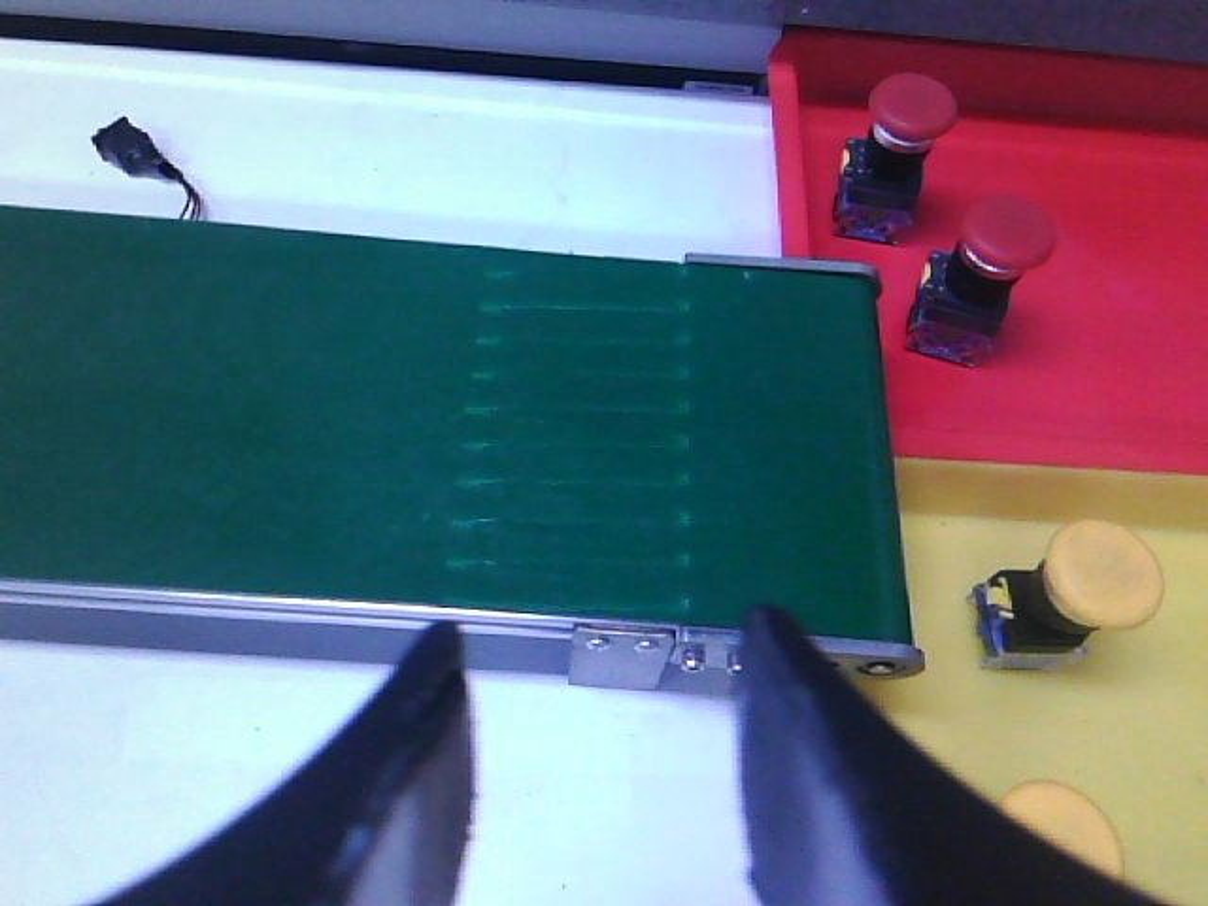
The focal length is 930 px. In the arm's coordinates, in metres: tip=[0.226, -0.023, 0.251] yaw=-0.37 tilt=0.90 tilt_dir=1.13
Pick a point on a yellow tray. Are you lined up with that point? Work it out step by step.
Yellow tray: at (1114, 725)
Going straight down, the gripper lands at: (567, 884)
Offset right in the picture ≈ 0.208 m
Offset up in the picture ≈ 0.052 m
Picture right, in the arm's axes = (cos(yaw), sin(yaw)) = (cos(-0.37), sin(-0.37)) = (0.932, -0.362)
Picture up, in the arm's axes = (-sin(yaw), cos(yaw)) = (0.362, 0.932)
Move = offset right * picture right + offset up * picture up = 0.208 * (0.932, -0.362) + 0.052 * (0.362, 0.932) = (0.213, -0.027) m
New position = tip + move = (0.226, -0.023) + (0.213, -0.027) = (0.439, -0.050) m
Length of the move = sqrt(0.213^2 + (-0.027)^2) = 0.215 m
Lined up (within 0.02 m)? 0.215 >= 0.02, so no
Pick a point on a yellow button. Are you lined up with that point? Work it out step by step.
Yellow button: at (1101, 570)
Going straight down, the gripper lands at: (567, 884)
Offset right in the picture ≈ 0.173 m
Offset up in the picture ≈ 0.084 m
Picture right, in the arm's axes = (cos(yaw), sin(yaw)) = (cos(-0.37), sin(-0.37)) = (0.932, -0.362)
Picture up, in the arm's axes = (-sin(yaw), cos(yaw)) = (0.362, 0.932)
Move = offset right * picture right + offset up * picture up = 0.173 * (0.932, -0.362) + 0.084 * (0.362, 0.932) = (0.192, 0.016) m
New position = tip + move = (0.226, -0.023) + (0.192, 0.016) = (0.418, -0.007) m
Length of the move = sqrt(0.192^2 + 0.016^2) = 0.193 m
Lined up (within 0.02 m)? 0.193 >= 0.02, so no
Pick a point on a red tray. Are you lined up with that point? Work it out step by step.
Red tray: at (1091, 382)
Going straight down, the gripper lands at: (567, 884)
Offset right in the picture ≈ 0.242 m
Offset up in the picture ≈ 0.206 m
Picture right, in the arm's axes = (cos(yaw), sin(yaw)) = (cos(-0.37), sin(-0.37)) = (0.932, -0.362)
Picture up, in the arm's axes = (-sin(yaw), cos(yaw)) = (0.362, 0.932)
Move = offset right * picture right + offset up * picture up = 0.242 * (0.932, -0.362) + 0.206 * (0.362, 0.932) = (0.300, 0.104) m
New position = tip + move = (0.226, -0.023) + (0.300, 0.104) = (0.526, 0.081) m
Length of the move = sqrt(0.300^2 + 0.104^2) = 0.318 m
Lined up (within 0.02 m)? 0.318 >= 0.02, so no
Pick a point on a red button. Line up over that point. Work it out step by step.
Red button: at (912, 104)
Going straight down, the gripper lands at: (567, 884)
Offset right in the picture ≈ 0.146 m
Offset up in the picture ≈ 0.295 m
Picture right, in the arm's axes = (cos(yaw), sin(yaw)) = (cos(-0.37), sin(-0.37)) = (0.932, -0.362)
Picture up, in the arm's axes = (-sin(yaw), cos(yaw)) = (0.362, 0.932)
Move = offset right * picture right + offset up * picture up = 0.146 * (0.932, -0.362) + 0.295 * (0.362, 0.932) = (0.243, 0.222) m
New position = tip + move = (0.226, -0.023) + (0.243, 0.222) = (0.469, 0.199) m
Length of the move = sqrt(0.243^2 + 0.222^2) = 0.329 m
Lined up already (within 0.02 m)? 0.329 >= 0.02, so no
